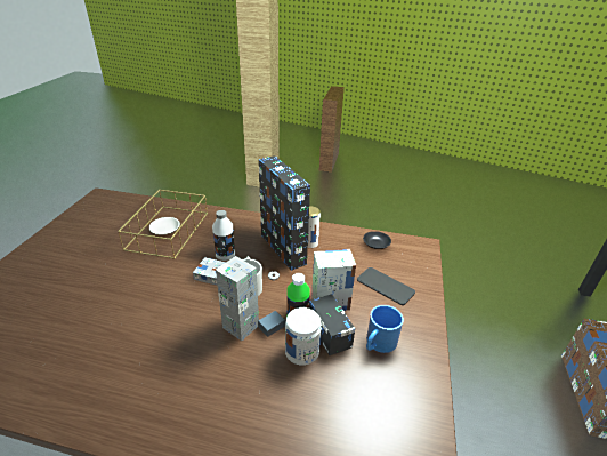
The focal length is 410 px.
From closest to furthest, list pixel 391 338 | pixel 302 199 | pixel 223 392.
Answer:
pixel 223 392 → pixel 391 338 → pixel 302 199

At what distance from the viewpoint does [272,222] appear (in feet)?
4.143

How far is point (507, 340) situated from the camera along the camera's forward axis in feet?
6.947

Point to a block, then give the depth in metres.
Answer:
[272,324], 1.034 metres

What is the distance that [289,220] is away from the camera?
1.146 metres

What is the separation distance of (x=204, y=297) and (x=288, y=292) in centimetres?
26.3

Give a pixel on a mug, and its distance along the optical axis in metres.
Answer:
(383, 336), 0.971 metres

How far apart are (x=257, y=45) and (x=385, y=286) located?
2125 mm

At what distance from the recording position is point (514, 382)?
191.6 cm

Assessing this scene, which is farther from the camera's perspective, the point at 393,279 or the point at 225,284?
the point at 393,279

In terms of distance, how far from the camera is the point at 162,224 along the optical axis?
4.620 feet

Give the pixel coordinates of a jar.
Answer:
[302,336]

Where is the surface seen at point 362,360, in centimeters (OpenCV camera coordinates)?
(14.0, 31.8, 98.3)

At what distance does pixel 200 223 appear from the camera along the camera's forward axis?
142.4 cm

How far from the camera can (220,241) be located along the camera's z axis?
4.028 feet

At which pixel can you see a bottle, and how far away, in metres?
(297, 294), 1.013 metres

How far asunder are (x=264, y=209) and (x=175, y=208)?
0.404 m

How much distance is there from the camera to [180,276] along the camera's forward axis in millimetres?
1206

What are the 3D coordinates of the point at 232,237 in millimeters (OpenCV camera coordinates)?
(-219, 28, 1242)

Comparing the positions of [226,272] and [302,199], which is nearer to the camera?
[226,272]

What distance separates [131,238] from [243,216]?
383mm
